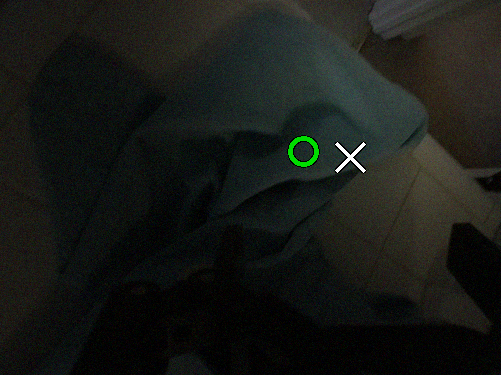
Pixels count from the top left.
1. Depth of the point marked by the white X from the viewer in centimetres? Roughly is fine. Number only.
30
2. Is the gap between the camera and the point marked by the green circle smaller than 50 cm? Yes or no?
Yes.
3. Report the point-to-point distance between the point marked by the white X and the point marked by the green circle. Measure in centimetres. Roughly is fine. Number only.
4
